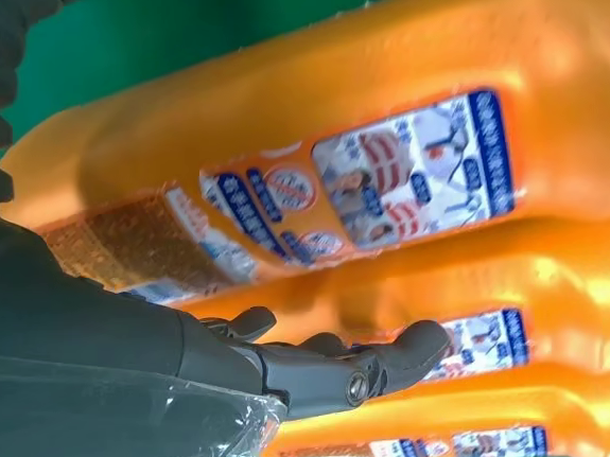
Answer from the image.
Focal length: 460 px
In camera coordinates, the spot at pixel (501, 271) has a depth of 177mm.
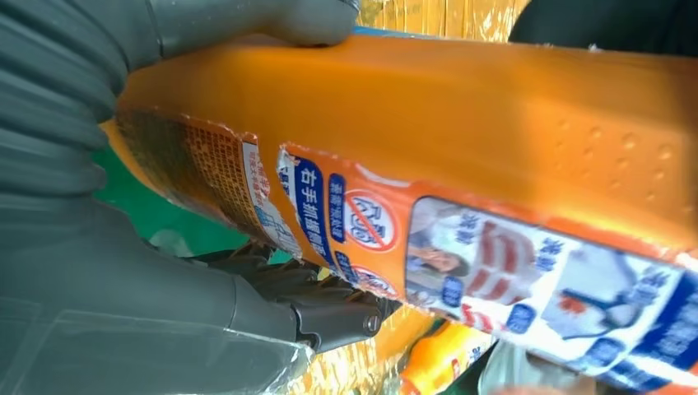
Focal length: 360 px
In camera coordinates, the spot at pixel (440, 327) has a depth of 605mm.
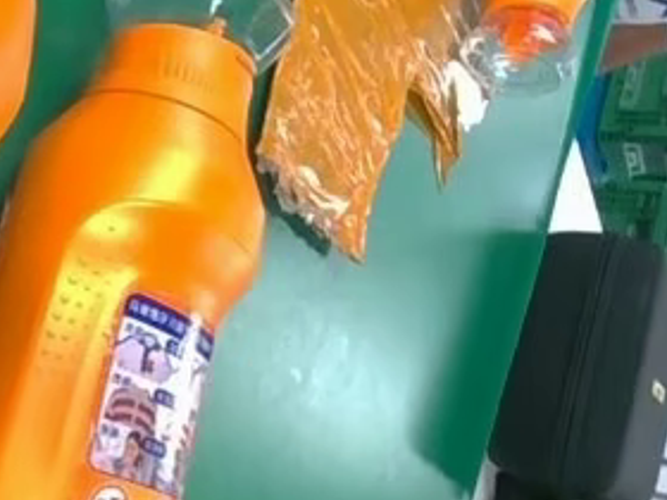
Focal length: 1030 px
In camera coordinates, the spot at pixel (596, 432) has a depth of 834mm.
